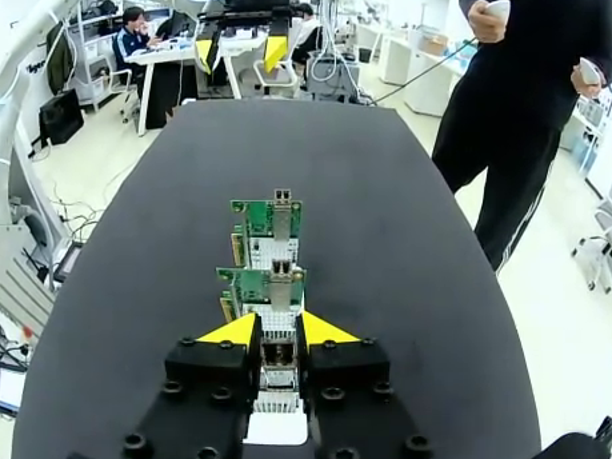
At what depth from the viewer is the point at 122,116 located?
2.437 m

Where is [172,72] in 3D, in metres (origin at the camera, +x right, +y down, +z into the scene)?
(-1.103, -1.308, 1.900)

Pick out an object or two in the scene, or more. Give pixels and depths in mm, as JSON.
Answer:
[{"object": "module", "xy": [274, 363], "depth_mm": 122}]

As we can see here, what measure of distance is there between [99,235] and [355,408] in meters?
0.483

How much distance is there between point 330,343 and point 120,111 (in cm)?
352.3

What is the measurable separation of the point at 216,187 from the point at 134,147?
2.073 meters

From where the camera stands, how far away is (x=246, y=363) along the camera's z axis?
0.277 ft

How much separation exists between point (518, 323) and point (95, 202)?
2679 mm

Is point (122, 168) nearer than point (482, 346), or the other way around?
point (482, 346)

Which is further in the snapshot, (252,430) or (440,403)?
(440,403)

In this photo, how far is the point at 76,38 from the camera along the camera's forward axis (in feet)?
6.110

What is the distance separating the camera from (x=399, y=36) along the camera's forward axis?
130.83 inches

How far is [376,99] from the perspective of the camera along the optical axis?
3038 millimetres

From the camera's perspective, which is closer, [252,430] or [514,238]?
[252,430]

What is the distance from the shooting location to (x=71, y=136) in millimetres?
2163

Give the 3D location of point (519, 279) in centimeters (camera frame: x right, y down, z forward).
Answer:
(129.4, 32.0, 132.7)

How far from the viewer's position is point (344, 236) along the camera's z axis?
426mm

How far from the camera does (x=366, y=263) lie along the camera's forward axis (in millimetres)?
393
